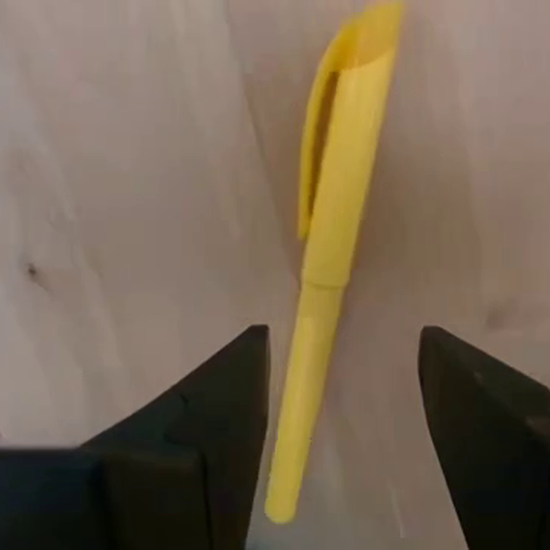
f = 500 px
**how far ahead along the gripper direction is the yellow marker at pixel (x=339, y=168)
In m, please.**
0.018 meters

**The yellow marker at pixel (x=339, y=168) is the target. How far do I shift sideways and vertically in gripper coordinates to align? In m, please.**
left 0.003 meters, up 0.038 meters

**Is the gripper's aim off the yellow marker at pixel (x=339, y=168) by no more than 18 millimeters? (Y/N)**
N

